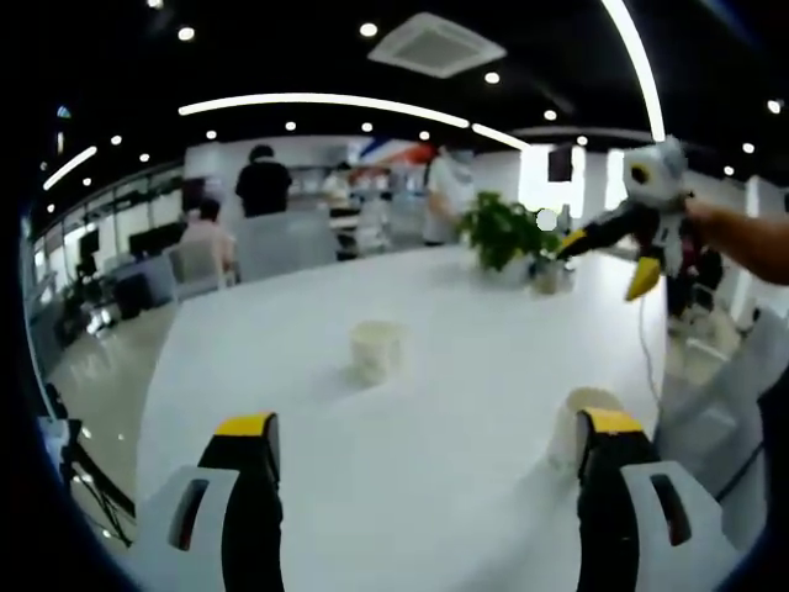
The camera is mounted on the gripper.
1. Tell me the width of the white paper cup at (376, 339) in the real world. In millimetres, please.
77
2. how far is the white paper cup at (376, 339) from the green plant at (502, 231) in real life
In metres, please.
0.531
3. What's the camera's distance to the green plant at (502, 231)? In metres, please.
0.727
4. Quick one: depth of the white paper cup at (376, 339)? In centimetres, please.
38.0
